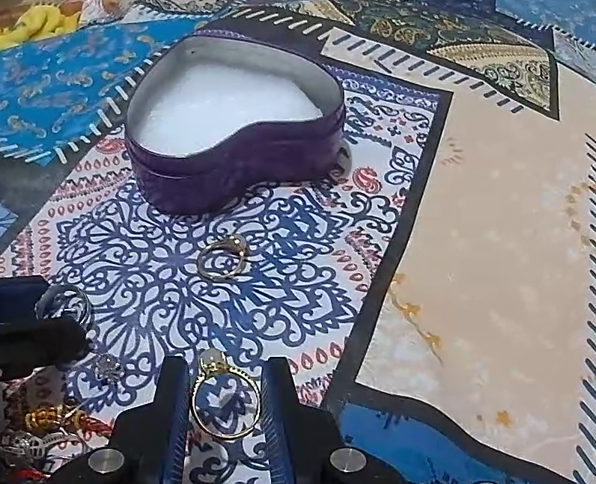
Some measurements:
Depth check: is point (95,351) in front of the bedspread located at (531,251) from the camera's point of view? yes
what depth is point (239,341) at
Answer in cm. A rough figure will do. 15 cm
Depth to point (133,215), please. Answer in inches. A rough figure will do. 8 in
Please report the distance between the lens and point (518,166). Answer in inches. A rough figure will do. 9 in
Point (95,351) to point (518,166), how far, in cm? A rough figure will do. 23 cm
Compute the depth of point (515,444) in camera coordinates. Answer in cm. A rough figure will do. 14 cm
